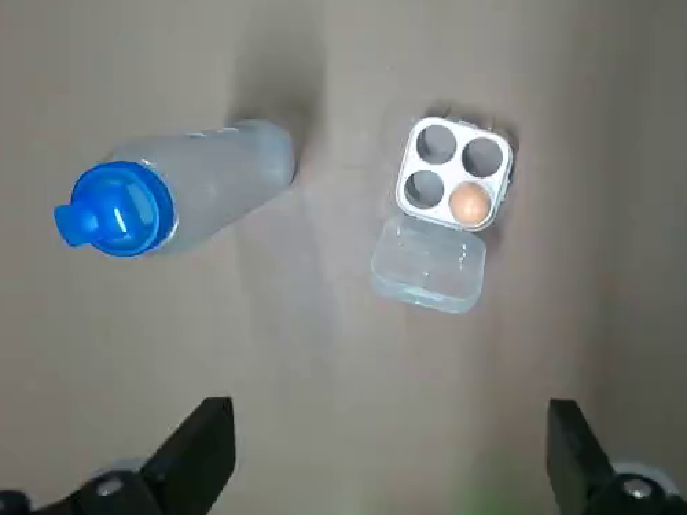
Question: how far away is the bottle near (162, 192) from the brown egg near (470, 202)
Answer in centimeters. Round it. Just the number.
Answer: 27

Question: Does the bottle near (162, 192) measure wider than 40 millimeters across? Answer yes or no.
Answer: Yes.

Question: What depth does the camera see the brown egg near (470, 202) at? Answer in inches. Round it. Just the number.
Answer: 20

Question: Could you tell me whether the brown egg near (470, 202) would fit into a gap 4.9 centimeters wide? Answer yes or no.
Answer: Yes.

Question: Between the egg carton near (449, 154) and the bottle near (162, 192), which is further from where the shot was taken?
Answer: egg carton

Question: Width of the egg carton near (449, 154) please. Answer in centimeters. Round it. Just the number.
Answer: 11

